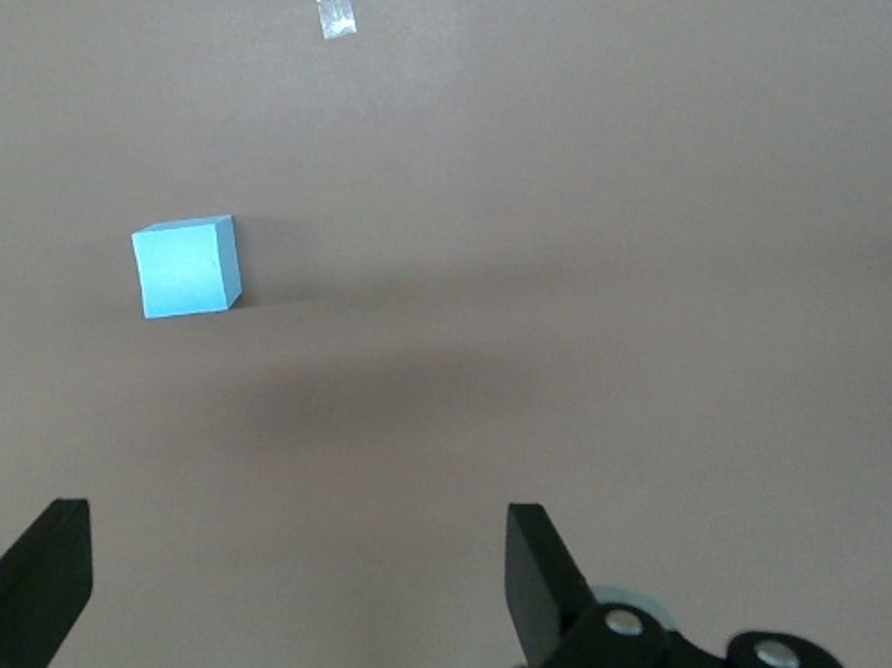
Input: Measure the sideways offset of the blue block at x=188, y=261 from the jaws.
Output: left 0.100 m
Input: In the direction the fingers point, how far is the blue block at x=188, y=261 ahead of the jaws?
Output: ~0.330 m
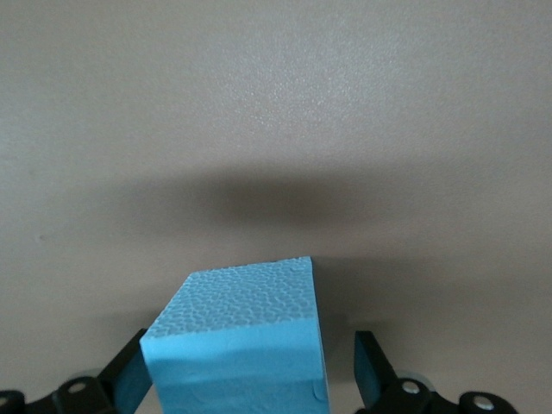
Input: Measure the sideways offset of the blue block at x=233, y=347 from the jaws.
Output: left 0.005 m
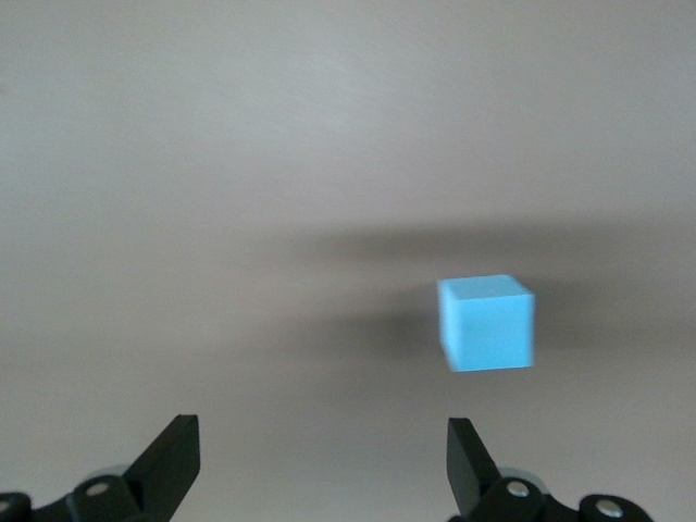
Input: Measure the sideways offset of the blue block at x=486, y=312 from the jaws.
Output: right 0.115 m
